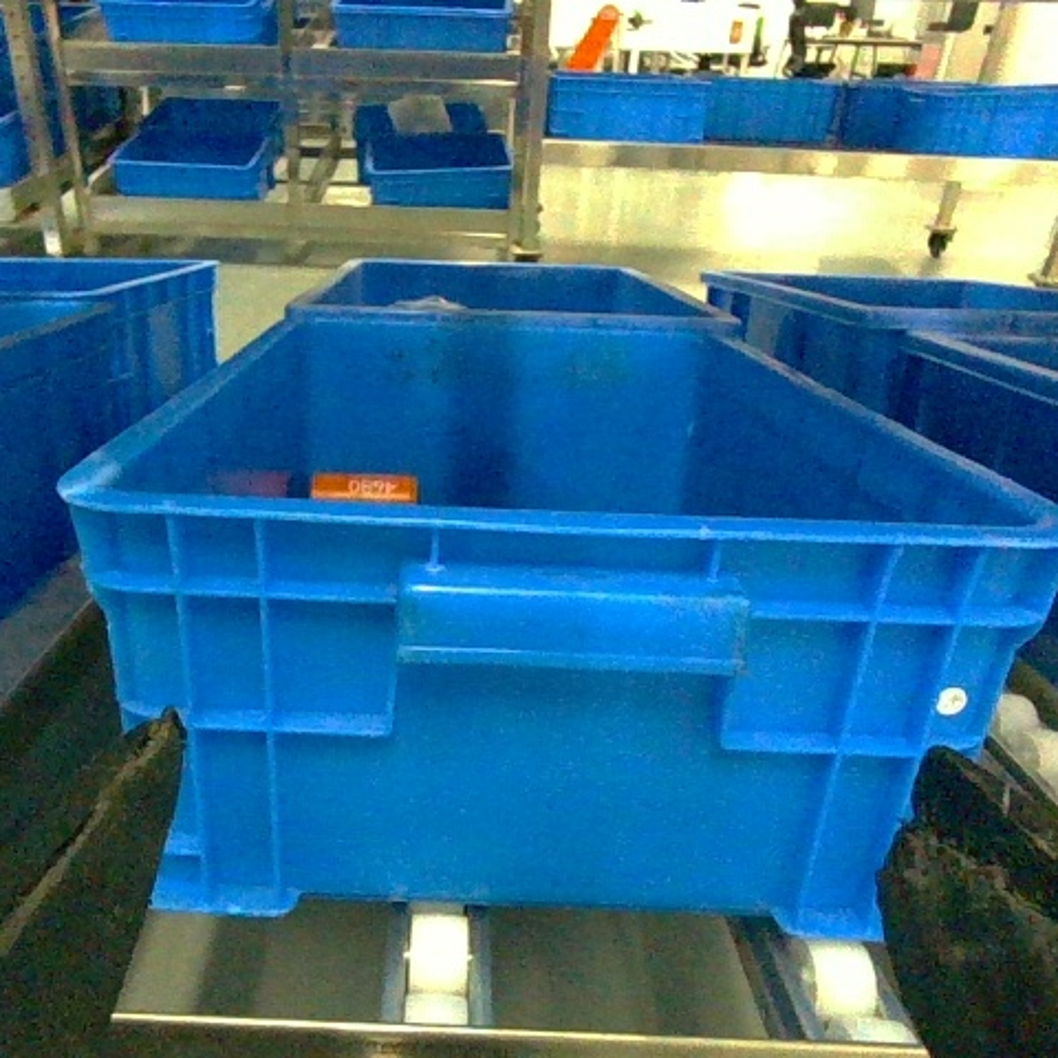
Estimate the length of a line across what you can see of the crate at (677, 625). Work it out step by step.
Physical span ≈ 29.0 cm
Edge pixels: (102, 604), (1027, 639)
Span in pixels = √((1027 − 102)² + (639 − 604)²) = 926 px
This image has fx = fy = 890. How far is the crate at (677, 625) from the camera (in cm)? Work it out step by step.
Distance from the camera = focal length × physical span ÷ span in pixels = 890 × 29.0 ÷ 926 = 27.9 cm
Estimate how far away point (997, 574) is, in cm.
26.4
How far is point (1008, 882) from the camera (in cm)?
8.1
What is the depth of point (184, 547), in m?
0.265
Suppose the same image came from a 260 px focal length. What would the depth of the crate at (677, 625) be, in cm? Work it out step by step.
Distance from the camera = focal length × physical span ÷ span in pixels = 260 × 29.0 ÷ 926 = 8.1 cm
